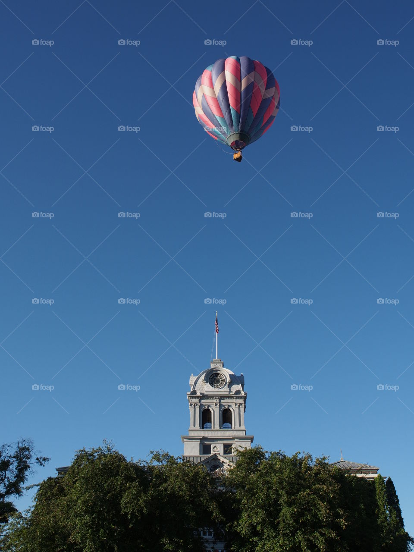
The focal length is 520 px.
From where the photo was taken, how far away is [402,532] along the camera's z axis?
167ft

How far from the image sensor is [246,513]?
42.7m

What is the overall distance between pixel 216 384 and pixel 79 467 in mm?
34507

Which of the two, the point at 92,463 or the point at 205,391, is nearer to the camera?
the point at 92,463

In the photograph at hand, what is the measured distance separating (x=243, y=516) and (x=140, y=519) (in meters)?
8.39

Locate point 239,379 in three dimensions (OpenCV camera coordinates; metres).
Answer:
(4.86, 15.63, 78.38)

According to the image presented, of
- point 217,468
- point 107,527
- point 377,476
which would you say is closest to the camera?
point 107,527

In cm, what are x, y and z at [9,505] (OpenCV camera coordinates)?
(-2042, 2372, 5350)

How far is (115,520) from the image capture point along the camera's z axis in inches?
1624

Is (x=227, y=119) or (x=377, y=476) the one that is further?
(x=377, y=476)

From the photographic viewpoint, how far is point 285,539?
40906 millimetres

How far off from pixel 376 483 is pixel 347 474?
226 inches

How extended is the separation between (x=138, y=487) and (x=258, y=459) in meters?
12.2

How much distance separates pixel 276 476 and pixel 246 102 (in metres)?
31.5

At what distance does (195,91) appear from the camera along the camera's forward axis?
155 ft

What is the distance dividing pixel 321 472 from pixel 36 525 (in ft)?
79.5

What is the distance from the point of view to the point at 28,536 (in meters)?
40.3

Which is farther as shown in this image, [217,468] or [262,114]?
[217,468]

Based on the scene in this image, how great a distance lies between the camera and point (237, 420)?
74.6 meters

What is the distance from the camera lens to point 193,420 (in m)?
74.8

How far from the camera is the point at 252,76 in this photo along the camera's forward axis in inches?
1714

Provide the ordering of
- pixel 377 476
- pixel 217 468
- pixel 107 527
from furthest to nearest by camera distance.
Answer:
pixel 217 468, pixel 377 476, pixel 107 527

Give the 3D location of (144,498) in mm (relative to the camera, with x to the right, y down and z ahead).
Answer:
(-4891, 17481, 40656)
